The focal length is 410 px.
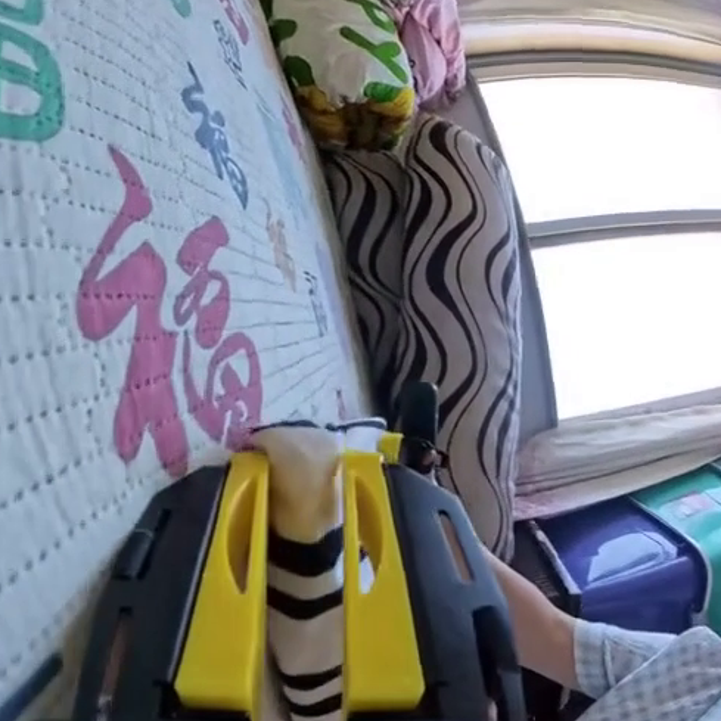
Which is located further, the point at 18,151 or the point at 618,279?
the point at 618,279

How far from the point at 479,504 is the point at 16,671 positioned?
3.237ft

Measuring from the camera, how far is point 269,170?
1.380 feet

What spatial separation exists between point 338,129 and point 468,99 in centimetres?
75.9

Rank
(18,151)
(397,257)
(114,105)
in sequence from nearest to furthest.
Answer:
(18,151), (114,105), (397,257)

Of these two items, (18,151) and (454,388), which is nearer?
(18,151)

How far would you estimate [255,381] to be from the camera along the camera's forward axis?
0.804ft

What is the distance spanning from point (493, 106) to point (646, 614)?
6.593 ft

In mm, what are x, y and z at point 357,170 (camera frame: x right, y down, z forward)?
(3, -565, 1190)

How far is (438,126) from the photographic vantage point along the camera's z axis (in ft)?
3.575

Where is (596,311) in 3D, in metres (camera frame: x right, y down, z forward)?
(1.043, -0.248, 1.716)

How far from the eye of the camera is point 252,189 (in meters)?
0.336

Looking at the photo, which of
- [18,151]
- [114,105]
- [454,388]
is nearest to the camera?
[18,151]

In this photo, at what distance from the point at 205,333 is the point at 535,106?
2.102 m

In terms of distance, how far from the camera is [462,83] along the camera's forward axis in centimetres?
141.5

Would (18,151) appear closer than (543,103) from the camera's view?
Yes

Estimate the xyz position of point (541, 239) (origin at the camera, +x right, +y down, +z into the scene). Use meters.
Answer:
(0.784, -0.539, 1.716)

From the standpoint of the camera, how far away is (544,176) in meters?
1.716

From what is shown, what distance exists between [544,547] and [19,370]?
1.249 meters

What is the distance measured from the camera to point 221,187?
257mm

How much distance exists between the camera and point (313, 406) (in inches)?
14.76

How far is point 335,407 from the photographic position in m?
0.478

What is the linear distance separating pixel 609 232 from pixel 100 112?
2007 mm
